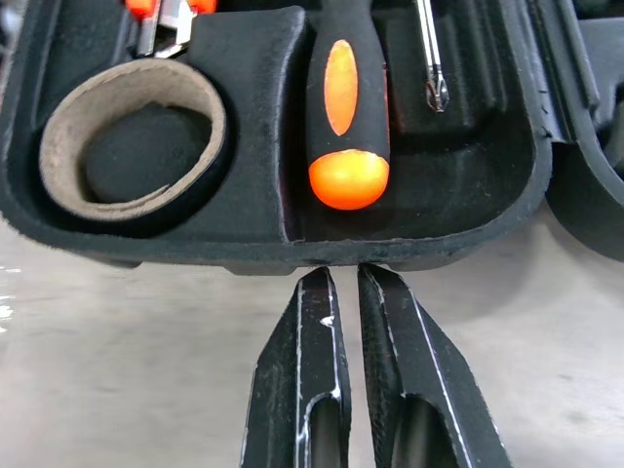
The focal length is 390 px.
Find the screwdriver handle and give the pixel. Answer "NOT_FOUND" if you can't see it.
(348, 146)
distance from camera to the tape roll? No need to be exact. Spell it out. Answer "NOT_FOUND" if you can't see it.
Thirteen centimetres
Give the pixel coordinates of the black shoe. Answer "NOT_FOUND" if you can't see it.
NOT_FOUND
